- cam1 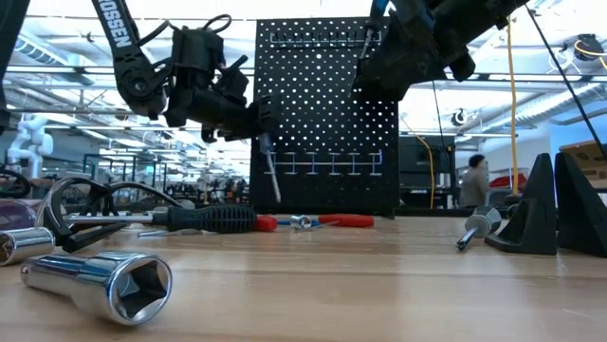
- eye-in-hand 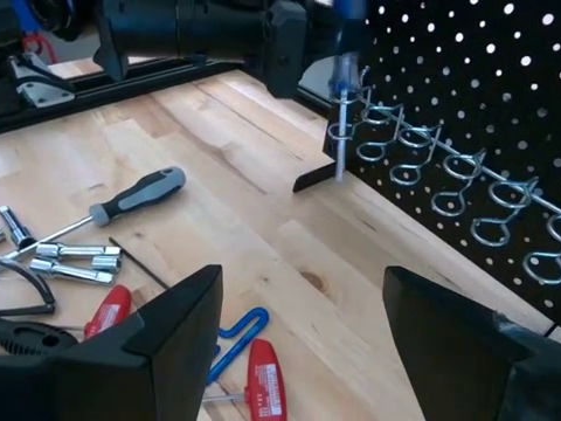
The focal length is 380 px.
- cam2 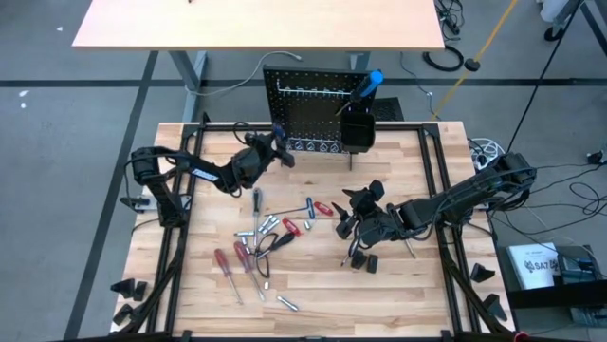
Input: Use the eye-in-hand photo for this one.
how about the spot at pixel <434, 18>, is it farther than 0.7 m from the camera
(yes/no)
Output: No
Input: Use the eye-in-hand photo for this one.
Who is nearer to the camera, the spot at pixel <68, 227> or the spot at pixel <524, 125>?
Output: The spot at pixel <524, 125> is nearer.
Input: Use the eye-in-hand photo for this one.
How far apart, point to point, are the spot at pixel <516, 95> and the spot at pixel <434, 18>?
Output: Approximately 0.09 m.
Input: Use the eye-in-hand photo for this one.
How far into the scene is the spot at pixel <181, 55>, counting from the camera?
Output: 0.29 m from the camera.
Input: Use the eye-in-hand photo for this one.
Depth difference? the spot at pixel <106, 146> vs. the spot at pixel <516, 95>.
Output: 0.20 m more distance.
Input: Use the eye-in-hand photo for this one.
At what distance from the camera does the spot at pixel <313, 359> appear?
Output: The depth is 0.28 m.
